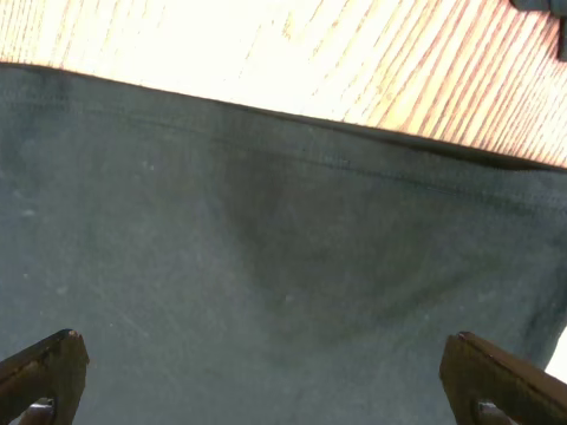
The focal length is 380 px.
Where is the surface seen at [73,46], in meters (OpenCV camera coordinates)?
(-0.113, -0.090, 0.200)

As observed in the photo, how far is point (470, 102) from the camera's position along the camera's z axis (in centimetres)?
18.1

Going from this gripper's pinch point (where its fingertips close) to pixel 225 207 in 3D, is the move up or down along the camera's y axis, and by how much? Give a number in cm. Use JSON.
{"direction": "up", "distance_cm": 3.7}

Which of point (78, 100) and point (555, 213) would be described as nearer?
point (555, 213)

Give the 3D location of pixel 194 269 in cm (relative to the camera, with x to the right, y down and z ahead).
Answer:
(-5.0, 3.2, 21.3)

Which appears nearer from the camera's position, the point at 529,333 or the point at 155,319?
the point at 529,333

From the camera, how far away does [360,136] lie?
19.0cm

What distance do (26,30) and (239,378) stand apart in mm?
229

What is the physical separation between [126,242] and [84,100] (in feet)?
0.269

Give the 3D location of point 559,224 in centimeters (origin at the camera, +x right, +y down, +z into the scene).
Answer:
(12.9, 0.6, 18.5)

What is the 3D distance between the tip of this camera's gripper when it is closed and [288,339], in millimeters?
124

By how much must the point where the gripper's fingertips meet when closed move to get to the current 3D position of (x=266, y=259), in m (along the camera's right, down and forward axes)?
(-0.004, -0.009, 0.112)

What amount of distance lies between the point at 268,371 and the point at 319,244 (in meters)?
0.080

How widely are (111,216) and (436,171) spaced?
0.175 metres

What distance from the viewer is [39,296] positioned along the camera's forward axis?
0.230m

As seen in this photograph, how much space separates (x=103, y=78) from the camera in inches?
7.91

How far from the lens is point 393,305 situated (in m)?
0.202

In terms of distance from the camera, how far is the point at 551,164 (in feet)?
0.597

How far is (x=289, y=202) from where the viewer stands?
20.0 cm

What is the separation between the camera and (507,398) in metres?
0.074

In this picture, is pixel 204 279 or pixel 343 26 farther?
pixel 204 279

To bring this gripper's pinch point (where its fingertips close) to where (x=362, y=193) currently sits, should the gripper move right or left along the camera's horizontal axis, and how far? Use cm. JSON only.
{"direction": "right", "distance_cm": 4.4}

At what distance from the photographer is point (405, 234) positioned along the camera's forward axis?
19.5 cm

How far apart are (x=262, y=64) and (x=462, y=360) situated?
15.6 centimetres
